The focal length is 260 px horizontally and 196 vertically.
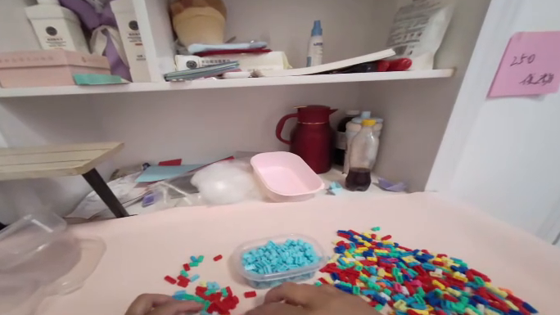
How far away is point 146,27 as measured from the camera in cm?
40.6

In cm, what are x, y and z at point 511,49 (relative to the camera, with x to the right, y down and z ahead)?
(40.3, -25.0, 53.6)

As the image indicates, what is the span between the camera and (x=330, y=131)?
81.6 centimetres

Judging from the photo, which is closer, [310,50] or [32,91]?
[32,91]

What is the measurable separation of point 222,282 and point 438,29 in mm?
673

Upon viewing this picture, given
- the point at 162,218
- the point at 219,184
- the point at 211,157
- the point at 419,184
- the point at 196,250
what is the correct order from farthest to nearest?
the point at 211,157
the point at 419,184
the point at 219,184
the point at 162,218
the point at 196,250

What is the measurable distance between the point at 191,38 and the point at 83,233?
602 mm

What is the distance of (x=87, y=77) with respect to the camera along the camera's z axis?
417mm

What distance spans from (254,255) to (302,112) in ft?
1.895

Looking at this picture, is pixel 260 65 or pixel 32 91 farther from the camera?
pixel 260 65

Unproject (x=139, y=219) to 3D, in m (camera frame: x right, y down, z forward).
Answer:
(-0.279, 0.164, 0.472)

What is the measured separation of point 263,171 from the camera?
0.636 meters

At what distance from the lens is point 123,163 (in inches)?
32.25

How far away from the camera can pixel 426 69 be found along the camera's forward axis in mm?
562

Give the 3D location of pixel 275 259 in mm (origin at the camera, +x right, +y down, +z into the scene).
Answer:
(-7, 181, 336)

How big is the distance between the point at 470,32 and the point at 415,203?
42.6 cm

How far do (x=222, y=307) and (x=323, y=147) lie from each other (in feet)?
2.095

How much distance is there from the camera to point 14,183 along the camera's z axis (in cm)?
45.1

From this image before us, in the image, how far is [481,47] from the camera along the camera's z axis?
51.8cm

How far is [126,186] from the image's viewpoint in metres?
0.688

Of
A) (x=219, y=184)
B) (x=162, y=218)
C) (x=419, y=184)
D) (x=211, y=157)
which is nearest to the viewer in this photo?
(x=162, y=218)

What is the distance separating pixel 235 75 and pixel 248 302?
0.481 metres

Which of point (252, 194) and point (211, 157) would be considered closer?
point (252, 194)
